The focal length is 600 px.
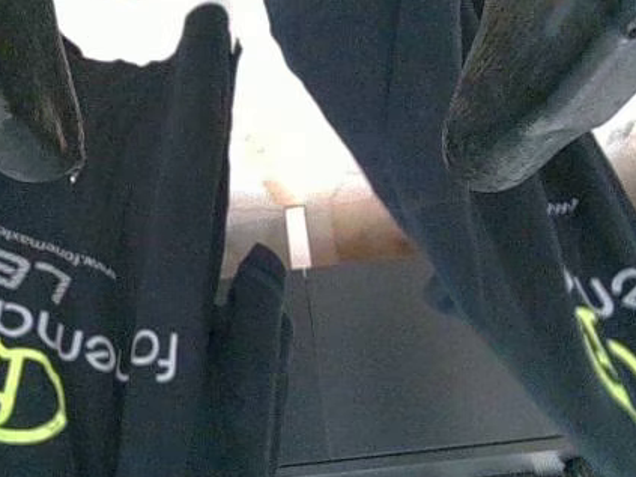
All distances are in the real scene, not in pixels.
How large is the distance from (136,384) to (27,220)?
141 mm

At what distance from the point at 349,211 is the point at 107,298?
0.847 m

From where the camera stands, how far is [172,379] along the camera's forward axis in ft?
1.305

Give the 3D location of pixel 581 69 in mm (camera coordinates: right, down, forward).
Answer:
(31, -20, 72)

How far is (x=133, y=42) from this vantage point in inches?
32.93

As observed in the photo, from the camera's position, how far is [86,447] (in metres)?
0.345

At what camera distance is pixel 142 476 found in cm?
35.4

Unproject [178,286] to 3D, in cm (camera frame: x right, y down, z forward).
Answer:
(-10.5, 3.6, 44.2)

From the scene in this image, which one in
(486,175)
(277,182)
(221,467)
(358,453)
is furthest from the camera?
(277,182)

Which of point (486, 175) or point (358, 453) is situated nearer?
point (486, 175)

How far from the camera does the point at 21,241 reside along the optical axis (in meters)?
0.392

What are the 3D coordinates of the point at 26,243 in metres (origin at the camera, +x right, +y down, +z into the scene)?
(-0.201, 0.003, 0.394)

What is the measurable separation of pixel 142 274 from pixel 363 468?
0.501 metres

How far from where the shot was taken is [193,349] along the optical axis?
421mm

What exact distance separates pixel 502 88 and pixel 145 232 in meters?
0.410

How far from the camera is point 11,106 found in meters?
0.071

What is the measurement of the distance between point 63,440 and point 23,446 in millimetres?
24

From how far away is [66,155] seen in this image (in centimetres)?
9.4

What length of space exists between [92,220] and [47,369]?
0.431 ft

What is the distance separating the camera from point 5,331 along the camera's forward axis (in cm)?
34.8

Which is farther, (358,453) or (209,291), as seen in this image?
(358,453)

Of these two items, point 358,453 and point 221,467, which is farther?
point 358,453

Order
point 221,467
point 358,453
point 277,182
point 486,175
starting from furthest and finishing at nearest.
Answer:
point 277,182
point 358,453
point 221,467
point 486,175
